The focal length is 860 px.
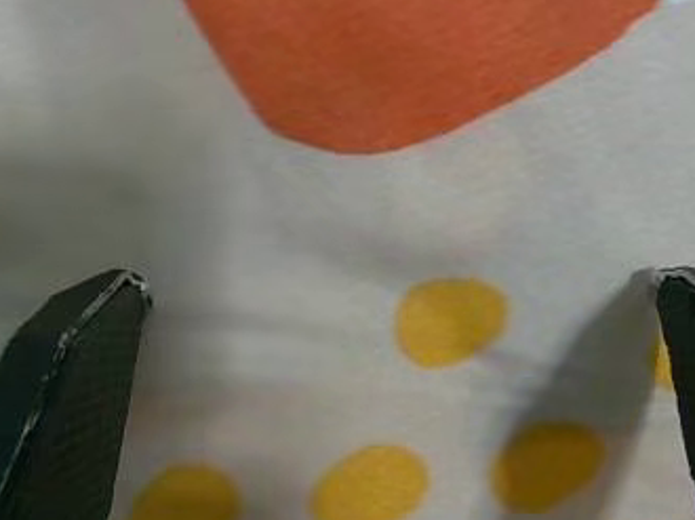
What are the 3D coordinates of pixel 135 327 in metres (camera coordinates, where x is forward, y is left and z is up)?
(0.105, 0.026, -0.008)

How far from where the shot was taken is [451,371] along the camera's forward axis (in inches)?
4.73

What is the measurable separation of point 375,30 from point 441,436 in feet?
0.19

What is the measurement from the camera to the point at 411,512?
0.415 feet

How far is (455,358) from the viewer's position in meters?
0.12

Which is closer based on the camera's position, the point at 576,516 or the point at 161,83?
the point at 161,83

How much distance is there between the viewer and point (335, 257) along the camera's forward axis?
11.4cm

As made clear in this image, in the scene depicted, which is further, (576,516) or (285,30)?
(576,516)

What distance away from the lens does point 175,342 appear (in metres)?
0.12

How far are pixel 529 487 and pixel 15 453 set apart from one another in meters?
0.08

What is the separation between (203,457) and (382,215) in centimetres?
4.2

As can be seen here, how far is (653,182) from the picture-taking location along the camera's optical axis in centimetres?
11.3

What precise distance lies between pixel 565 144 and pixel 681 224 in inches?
0.78

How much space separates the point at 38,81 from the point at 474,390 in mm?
71

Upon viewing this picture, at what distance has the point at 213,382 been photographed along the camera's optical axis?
11.8 centimetres

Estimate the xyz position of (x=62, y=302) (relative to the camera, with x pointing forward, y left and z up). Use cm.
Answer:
(9.3, 3.1, -0.4)

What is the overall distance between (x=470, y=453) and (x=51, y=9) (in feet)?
0.27

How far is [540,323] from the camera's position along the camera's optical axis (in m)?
0.12

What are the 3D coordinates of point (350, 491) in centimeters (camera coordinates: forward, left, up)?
(12.5, 0.0, -3.3)

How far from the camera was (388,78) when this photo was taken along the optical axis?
0.351 feet
